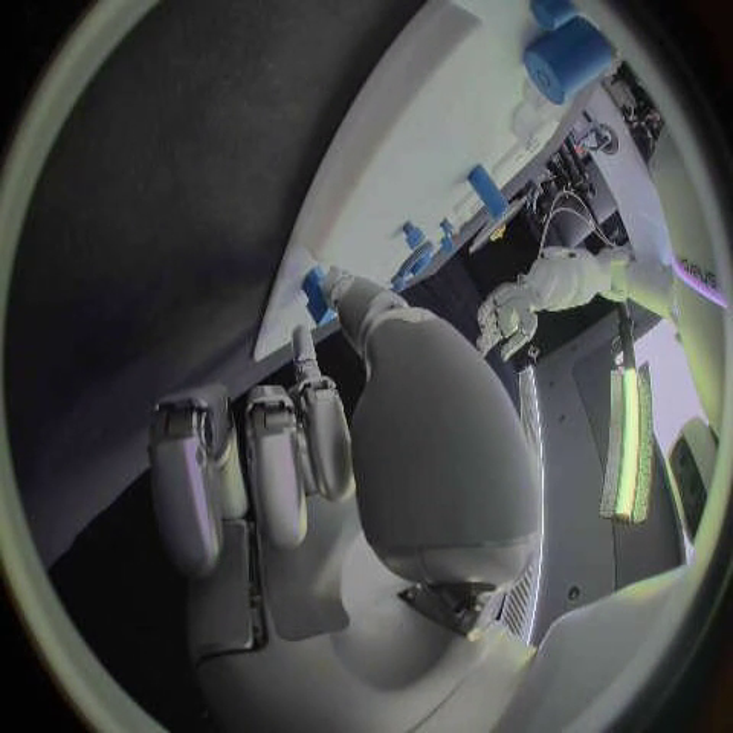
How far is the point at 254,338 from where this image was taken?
0.162 metres

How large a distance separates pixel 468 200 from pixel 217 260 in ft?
0.890

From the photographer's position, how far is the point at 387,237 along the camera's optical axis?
0.460ft

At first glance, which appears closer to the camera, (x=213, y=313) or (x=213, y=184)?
(x=213, y=184)

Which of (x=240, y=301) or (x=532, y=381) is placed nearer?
(x=240, y=301)

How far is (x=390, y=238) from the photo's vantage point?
146 millimetres

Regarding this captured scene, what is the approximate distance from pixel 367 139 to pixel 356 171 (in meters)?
0.012

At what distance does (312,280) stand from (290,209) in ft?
0.154

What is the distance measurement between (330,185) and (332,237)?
0.067ft

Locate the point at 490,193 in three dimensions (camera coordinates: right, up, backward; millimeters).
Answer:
(101, 108, -119)

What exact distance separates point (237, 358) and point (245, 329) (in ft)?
0.130

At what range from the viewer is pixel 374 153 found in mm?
62

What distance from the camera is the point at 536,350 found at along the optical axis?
2.198 metres

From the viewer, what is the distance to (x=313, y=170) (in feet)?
0.235

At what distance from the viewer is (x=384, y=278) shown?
10.24 inches

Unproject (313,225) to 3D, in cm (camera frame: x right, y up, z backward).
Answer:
(-2.2, 5.3, -8.7)

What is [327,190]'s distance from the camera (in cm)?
7.6

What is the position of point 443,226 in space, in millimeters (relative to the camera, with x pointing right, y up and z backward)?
(108, 147, -234)

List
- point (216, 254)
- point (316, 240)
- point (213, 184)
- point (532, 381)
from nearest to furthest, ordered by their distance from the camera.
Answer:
point (213, 184) → point (216, 254) → point (316, 240) → point (532, 381)

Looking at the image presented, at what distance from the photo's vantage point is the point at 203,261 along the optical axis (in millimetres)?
67

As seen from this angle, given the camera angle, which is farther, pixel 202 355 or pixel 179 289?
pixel 202 355

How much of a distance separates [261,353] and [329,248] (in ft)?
0.393

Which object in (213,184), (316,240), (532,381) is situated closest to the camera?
(213,184)
